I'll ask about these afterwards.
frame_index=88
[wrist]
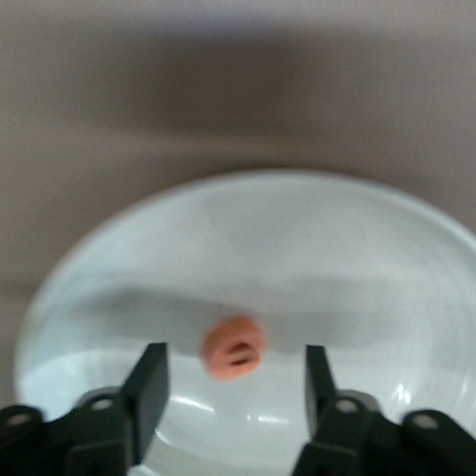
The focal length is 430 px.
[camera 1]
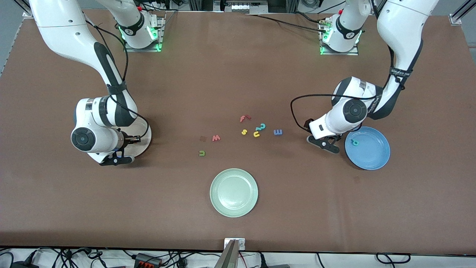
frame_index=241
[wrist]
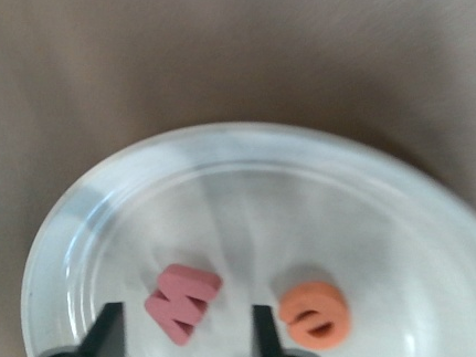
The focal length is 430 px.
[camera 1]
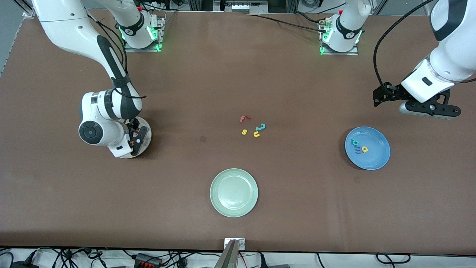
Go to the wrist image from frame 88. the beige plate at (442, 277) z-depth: 16cm
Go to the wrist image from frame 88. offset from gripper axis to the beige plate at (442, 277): right by 8cm, then up by 3cm
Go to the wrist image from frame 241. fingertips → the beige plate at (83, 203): 6cm
